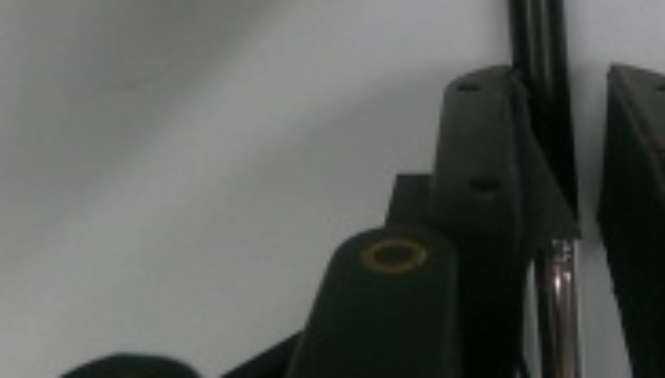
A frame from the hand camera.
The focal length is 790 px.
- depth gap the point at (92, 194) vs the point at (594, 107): 2.6 cm.
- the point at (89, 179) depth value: 11.7 cm.
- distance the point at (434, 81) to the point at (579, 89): 2.1 cm.
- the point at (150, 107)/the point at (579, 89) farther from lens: The point at (150, 107).
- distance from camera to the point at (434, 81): 10.4 cm.
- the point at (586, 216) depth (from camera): 9.4 cm.
